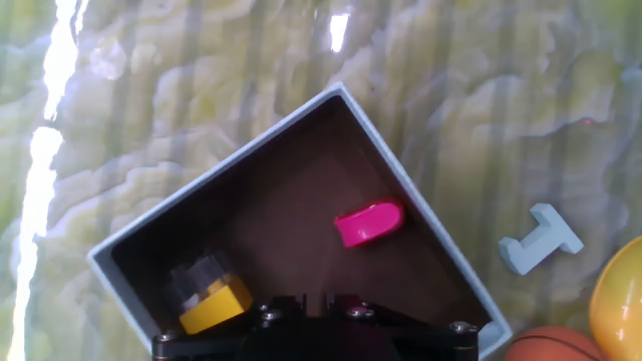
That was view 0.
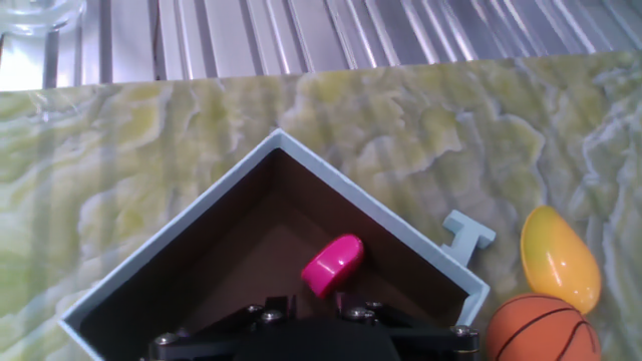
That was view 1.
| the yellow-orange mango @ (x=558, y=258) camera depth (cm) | 30 |
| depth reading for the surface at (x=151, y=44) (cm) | 38 |
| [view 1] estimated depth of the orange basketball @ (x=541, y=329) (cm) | 24 |
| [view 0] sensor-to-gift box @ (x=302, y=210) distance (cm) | 28 |
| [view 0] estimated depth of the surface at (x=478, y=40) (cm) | 27 |
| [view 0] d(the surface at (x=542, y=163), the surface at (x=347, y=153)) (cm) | 12 |
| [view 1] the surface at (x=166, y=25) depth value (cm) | 39 |
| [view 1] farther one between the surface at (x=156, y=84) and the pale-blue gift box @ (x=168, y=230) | surface at (x=156, y=84) |
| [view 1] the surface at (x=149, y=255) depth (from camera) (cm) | 23 |
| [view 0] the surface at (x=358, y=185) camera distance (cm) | 28 |
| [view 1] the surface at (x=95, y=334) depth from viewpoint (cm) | 23 |
